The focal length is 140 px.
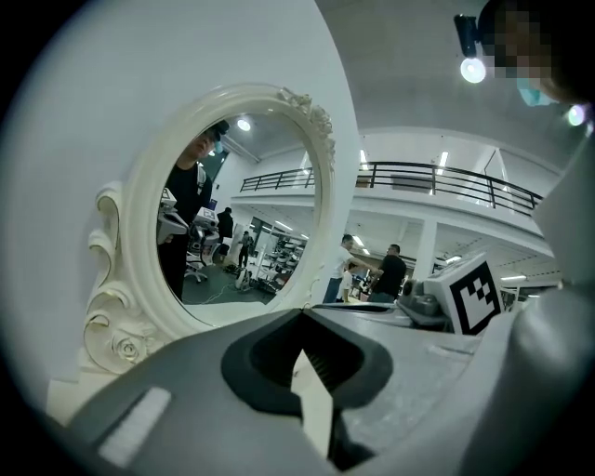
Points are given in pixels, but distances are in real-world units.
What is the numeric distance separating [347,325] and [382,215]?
295.7 cm

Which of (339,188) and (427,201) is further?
(427,201)

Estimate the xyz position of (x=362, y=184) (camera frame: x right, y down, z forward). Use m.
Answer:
(1.448, -1.237, 2.933)

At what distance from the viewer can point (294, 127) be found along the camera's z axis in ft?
1.064

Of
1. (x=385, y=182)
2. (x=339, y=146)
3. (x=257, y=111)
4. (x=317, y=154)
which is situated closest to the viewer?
(x=257, y=111)

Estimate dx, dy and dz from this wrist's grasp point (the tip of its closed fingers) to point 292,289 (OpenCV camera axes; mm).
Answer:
(-29, 120, 351)

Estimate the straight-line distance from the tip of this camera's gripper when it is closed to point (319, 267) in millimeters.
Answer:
419

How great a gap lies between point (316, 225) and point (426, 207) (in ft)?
8.681

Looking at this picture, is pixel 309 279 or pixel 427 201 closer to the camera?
pixel 309 279

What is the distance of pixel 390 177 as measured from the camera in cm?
261.5

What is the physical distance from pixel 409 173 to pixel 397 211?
1130 mm

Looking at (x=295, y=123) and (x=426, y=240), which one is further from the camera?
(x=426, y=240)

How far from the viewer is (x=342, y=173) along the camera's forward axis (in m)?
0.558

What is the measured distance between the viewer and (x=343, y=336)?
0.206 feet

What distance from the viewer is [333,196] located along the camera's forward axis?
488 mm

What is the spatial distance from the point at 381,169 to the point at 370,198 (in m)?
0.955

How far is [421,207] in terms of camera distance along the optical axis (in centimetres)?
198.9

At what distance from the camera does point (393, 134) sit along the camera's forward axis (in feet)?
9.010

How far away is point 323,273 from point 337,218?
0.818 feet

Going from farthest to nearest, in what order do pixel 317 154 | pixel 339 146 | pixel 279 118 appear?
pixel 339 146
pixel 317 154
pixel 279 118

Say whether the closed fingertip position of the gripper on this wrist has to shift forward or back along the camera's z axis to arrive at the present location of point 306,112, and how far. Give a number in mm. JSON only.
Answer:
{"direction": "forward", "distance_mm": 185}

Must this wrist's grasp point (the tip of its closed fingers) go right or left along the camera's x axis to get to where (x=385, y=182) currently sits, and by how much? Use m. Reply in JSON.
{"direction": "right", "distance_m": 1.874}

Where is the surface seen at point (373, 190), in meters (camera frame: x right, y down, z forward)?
(1.481, -0.965, 2.519)

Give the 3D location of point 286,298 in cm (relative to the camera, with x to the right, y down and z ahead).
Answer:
(-3.8, 19.7, 43.7)

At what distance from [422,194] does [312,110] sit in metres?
2.797

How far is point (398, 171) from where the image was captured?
2576mm

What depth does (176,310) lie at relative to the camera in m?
0.171
